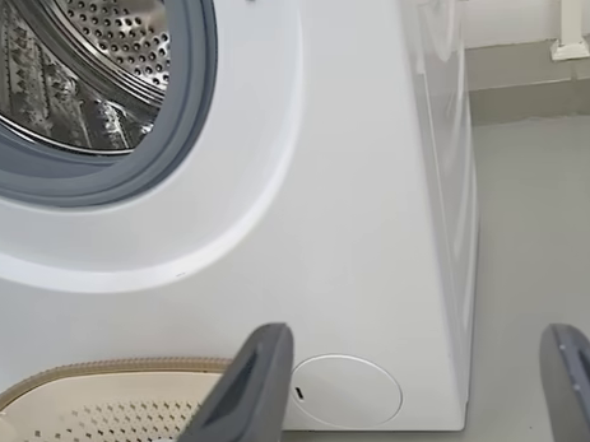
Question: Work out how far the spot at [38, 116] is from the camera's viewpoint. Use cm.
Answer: 56.6cm.

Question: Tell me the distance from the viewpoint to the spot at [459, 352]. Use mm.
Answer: 540mm.

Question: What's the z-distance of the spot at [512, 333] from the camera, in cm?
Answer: 66.8cm.

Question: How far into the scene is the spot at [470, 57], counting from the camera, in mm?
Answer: 1152mm.

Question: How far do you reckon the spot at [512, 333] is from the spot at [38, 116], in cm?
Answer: 51.0cm.

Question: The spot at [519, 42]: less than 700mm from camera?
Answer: Nope.

